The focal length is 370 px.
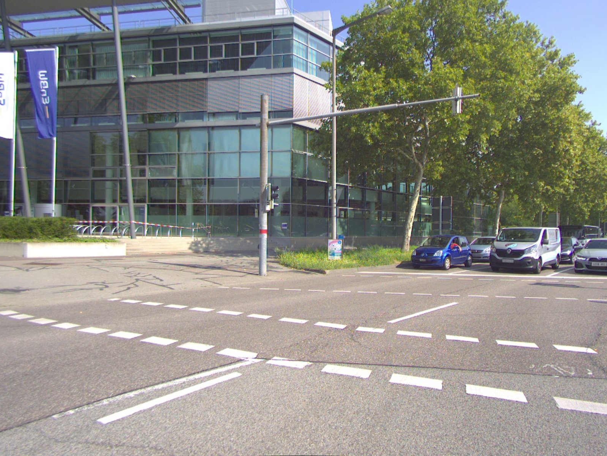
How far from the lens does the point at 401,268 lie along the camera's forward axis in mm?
16060

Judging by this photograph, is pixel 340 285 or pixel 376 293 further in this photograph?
pixel 340 285

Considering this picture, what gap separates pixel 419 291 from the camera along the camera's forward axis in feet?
32.1

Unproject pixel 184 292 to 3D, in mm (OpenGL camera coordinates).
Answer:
(-2954, -1546, -9273)

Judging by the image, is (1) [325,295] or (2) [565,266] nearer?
(1) [325,295]

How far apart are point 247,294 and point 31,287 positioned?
5.55 meters

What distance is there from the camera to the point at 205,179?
2965 centimetres

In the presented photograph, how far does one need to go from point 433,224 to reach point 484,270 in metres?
11.6

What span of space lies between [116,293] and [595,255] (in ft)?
56.9

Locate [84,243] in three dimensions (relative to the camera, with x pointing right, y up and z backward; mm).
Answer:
(-10978, -742, -18703)

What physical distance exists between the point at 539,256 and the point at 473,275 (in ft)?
14.9

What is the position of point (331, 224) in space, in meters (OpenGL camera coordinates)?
(1.22, 0.16, -16.52)

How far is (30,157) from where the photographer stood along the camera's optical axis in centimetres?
3201

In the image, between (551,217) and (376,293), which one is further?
(551,217)

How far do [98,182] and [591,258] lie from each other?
4013 cm

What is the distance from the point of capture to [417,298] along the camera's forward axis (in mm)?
8943

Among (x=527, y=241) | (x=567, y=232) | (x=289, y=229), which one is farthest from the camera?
(x=567, y=232)

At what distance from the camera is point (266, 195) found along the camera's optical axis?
43.5ft

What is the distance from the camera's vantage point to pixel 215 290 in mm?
9730

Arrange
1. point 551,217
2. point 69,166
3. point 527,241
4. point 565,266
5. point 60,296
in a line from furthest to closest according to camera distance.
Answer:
point 551,217 → point 69,166 → point 565,266 → point 527,241 → point 60,296

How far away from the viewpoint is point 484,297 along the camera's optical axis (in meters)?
9.05

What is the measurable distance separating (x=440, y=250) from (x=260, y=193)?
868cm

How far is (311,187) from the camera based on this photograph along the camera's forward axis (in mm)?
40106
